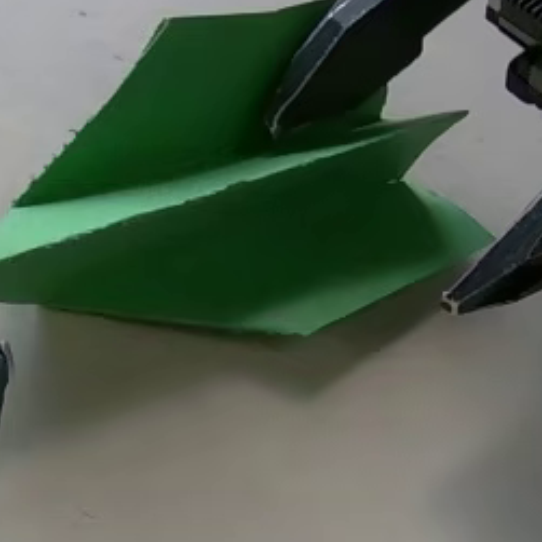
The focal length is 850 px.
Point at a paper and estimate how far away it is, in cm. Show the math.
Position in the image: (171, 214)
Edges: (174, 20), (211, 327)
Apparent span = √((211 − 174)² + (327 − 20)²) = 309 px
Actual span ≈ 7.0 cm
Depth = focal length × actual span ÷ apparent span = 850 × 7.0 ÷ 309 = 19.3 cm
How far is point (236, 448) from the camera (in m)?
0.179
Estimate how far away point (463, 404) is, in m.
0.202
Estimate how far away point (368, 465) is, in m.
0.185
